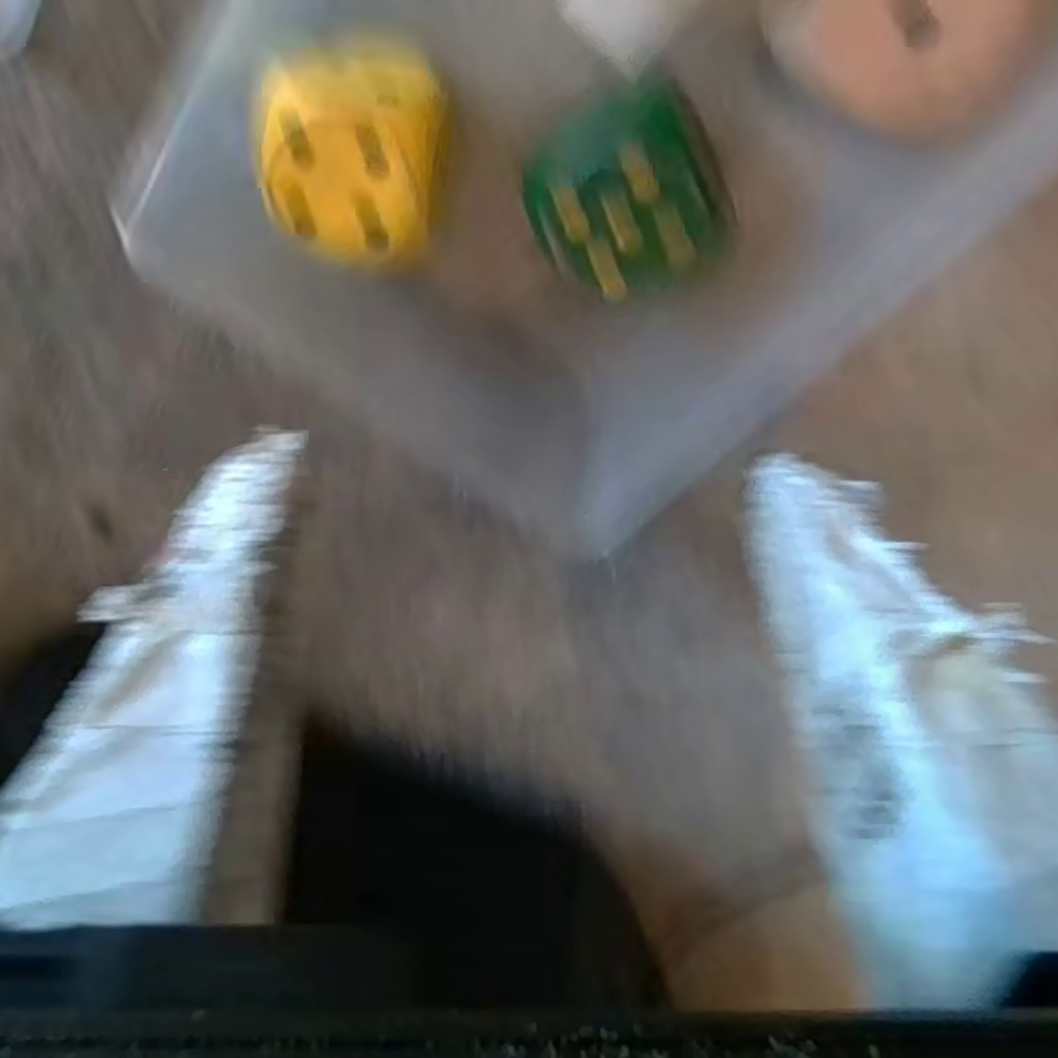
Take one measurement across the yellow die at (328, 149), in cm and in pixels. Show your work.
Real span ~ 5.8 cm
Opposite edges: (256, 149), (447, 149)
Span in the image = 447 - 256 = 191 px
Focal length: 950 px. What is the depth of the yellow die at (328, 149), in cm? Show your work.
Distance = focal length * real span / span in the image = 950 * 5.8 / 191 = 28.8 cm
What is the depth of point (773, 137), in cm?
30.2
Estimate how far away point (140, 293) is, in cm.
38.7
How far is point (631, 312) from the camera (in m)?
0.348
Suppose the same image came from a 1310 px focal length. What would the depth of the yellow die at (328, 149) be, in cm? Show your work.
Distance = focal length * real span / span in the image = 1310 * 5.8 / 191 = 39.8 cm
